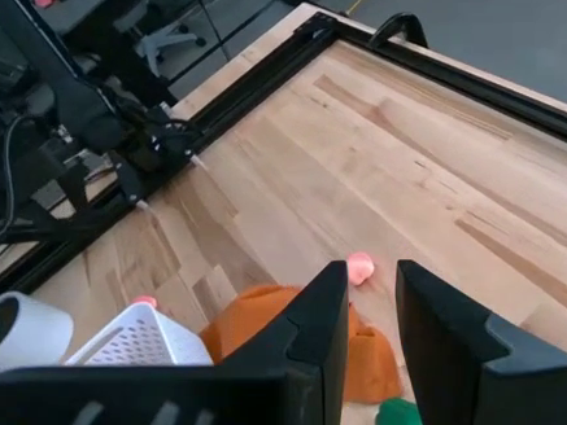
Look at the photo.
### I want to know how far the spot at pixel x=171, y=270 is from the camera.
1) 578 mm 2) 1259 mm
1)

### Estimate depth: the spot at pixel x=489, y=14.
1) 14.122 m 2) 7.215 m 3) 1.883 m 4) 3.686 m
3)

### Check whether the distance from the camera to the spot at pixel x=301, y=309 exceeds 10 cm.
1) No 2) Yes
1)

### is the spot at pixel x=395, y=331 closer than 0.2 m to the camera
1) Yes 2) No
2)

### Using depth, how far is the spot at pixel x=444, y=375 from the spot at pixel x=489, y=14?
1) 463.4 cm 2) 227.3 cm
2)

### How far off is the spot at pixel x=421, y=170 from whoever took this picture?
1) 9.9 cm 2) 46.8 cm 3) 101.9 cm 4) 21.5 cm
2)

